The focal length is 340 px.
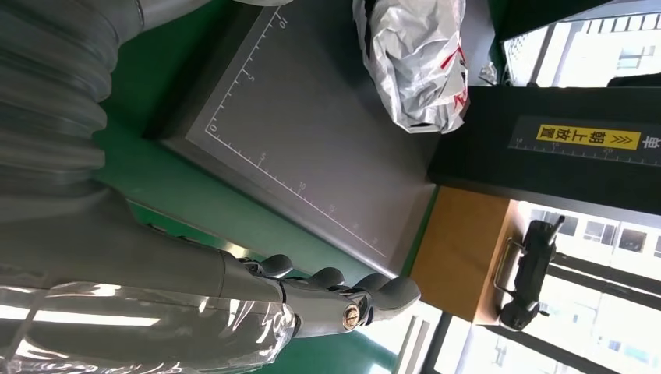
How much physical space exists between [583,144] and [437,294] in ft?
0.942

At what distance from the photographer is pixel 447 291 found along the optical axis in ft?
1.694

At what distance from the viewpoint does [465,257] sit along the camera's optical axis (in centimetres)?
51.3

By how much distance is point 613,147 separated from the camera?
346 mm

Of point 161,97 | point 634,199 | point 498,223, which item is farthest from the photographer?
point 498,223

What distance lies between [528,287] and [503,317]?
0.210 feet

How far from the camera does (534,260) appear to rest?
52.2 cm

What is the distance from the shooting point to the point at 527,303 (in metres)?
0.512

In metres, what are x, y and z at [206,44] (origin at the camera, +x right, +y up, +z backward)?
(-0.081, 0.096, -0.219)

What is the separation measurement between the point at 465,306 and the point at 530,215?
0.206m

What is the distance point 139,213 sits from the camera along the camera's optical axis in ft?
0.745

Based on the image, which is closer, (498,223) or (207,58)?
(207,58)

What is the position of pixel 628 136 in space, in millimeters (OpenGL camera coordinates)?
(308, 56, -343)

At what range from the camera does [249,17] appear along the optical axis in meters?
0.222

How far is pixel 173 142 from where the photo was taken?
202 mm

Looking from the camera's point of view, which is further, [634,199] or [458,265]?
[458,265]

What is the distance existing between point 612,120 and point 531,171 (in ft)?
0.307
